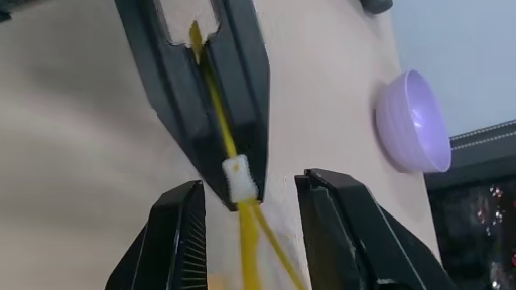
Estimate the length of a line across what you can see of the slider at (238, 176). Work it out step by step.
Actual size ≈ 1.3 cm
Opposite edges: (233, 158), (246, 200)
Size in pixels = sqrt((246 - 233)^2 + (200 - 158)^2) = 44 px
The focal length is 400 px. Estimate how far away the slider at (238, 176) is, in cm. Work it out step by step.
Distance = focal length * actual size / size in pixels = 400 * 1.3 / 44 = 11.8 cm
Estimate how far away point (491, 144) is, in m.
0.64
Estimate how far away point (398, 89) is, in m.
0.45
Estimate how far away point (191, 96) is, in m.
0.12
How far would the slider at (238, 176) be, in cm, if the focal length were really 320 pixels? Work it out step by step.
Distance = focal length * actual size / size in pixels = 320 * 1.3 / 44 = 9.5 cm
